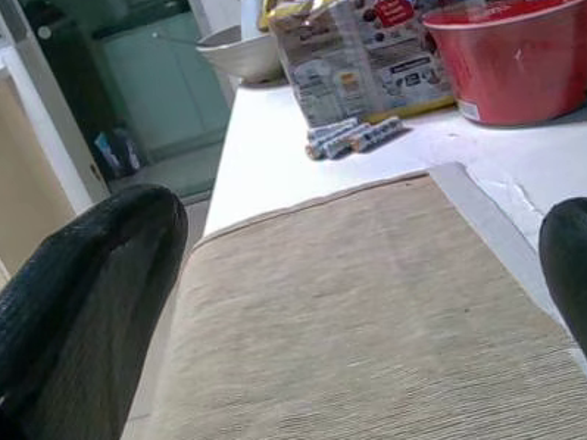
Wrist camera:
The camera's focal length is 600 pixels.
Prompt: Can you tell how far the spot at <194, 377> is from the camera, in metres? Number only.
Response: 0.291

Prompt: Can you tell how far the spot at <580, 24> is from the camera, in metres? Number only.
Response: 0.374

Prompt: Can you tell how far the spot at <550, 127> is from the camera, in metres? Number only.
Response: 0.406

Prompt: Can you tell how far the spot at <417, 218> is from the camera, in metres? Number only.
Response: 0.354

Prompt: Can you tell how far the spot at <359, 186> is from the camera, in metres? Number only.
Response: 0.412

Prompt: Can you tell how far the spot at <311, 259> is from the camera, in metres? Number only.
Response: 0.350

